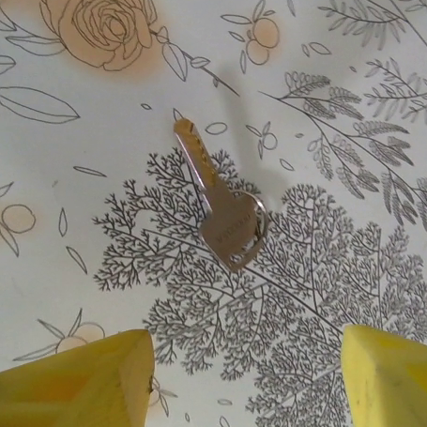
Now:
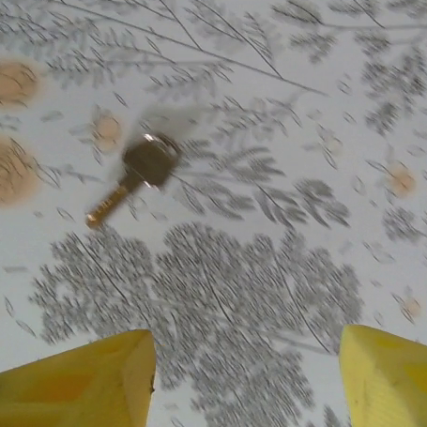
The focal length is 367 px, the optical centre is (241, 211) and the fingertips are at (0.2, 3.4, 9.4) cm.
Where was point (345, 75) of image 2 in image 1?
out of view
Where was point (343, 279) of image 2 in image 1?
[425, 293]
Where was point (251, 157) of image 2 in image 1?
[391, 133]
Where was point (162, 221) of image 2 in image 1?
[288, 174]
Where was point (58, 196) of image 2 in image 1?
[180, 91]
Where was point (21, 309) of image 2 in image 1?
[78, 231]
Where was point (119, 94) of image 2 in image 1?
out of view
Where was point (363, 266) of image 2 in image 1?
out of view
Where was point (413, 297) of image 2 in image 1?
out of view
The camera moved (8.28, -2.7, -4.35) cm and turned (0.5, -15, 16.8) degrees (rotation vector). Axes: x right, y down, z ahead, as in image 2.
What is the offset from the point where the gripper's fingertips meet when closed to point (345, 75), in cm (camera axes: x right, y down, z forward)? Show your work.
Same point in image 1: out of view, so can't triangulate
Depth ≈ 18.1 cm
Right of the camera = (x - centre x) * depth / focal length = (345 - 241) * 18.1 / 367 = 5.1 cm
Down from the camera = (y - centre y) * depth / focal length = (75 - 211) * 18.1 / 367 = -6.7 cm
Offset = (right, down, depth) - fingertips = (5.1, -6.7, 18.1) - (0.2, 3.4, 9.4) = (4.9, -10.1, 8.7) cm
Is that point where the fingertips would close? no
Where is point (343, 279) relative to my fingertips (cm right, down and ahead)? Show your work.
Same point in image 1: (425, 293)
Lens distortion: small
With the camera's turn undone = (425, 293) rotated by (-0.5, 15, -16.8) degrees = (588, 229)
Shift in x = 588 - 343 = 245 px
Pixels from centre = 588 - 241 = 347 px
Depth = (focal length * move right - pixels from centre * move ahead) / shift = (367 * 8.28 - 347 * (-4.35)) / 245 = (3038.76 - (-1509.45)) / 245 = 4548.21 / 245 = 18.6 cm
Right of the camera = (x - centre x) * depth / focal length = (343 - 241) * 18.6 / 367 = 5.2 cm
Down from the camera = (y - centre y) * depth / focal length = (279 - 211) * 18.6 / 367 = 3.4 cm
Offset = (right, down, depth) - fingertips = (5.2, 3.4, 18.6) - (0.2, 3.4, 9.4) = (5.0, 0.0, 9.2) cm
Is that point where the fingertips would close? no
